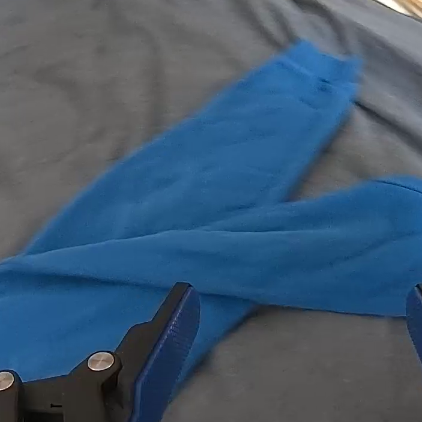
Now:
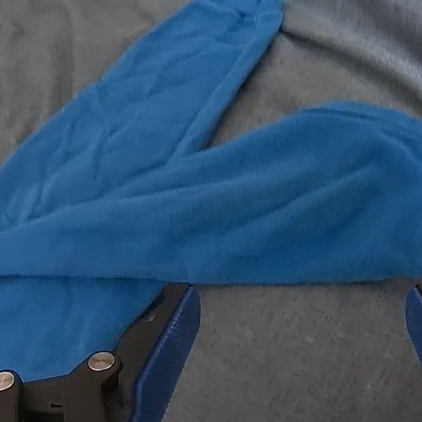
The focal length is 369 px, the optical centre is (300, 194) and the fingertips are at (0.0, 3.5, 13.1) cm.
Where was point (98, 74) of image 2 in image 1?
[192, 110]
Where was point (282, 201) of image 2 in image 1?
[356, 250]
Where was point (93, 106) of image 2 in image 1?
[189, 141]
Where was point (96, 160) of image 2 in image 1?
[191, 191]
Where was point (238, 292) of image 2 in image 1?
[314, 315]
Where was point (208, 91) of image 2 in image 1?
[293, 147]
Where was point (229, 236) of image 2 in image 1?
[313, 273]
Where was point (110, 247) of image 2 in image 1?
[217, 270]
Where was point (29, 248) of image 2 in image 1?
[131, 260]
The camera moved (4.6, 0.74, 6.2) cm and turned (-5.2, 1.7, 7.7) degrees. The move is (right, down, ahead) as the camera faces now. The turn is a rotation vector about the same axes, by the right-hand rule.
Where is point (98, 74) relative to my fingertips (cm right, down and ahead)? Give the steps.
In image 1: (192, 110)
Lens distortion: too large to triangulate
Depth by eye: about 27.7 cm
Right of the camera: about -17.7 cm
Down from the camera: about -10.6 cm
From the fingertips = (right, down, depth) - fingertips = (-17.7, -10.6, 27.7) - (0.0, 3.5, 13.1) = (-17.7, -14.1, 14.6) cm
Between the fingers? no
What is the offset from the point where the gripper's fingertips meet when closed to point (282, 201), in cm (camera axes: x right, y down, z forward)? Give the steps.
In image 1: (356, 250)
Lens distortion: small
Without the rotation = (356, 250) rotated by (5.2, -1.7, -7.7) degrees = (349, 209)
Parallax in x = 349 - 282 = 67 px
Pixels from centre = 349 - 300 = 49 px
Depth = (focal length * move right - pixels from centre * move ahead) / parallax = (369 * 4.6 - 49 * 6.2) / 67 = (1697.4 - 303.8) / 67 = 1393.6 / 67 = 20.8 cm
Right of the camera = (x - centre x) * depth / focal length = (282 - 300) * 20.8 / 369 = -1.0 cm
Down from the camera = (y - centre y) * depth / focal length = (201 - 194) * 20.8 / 369 = 0.4 cm
From the fingertips = (right, down, depth) - fingertips = (-1.0, 0.4, 20.8) - (0.0, 3.5, 13.1) = (-1.0, -3.1, 7.7) cm
Between the fingers? no
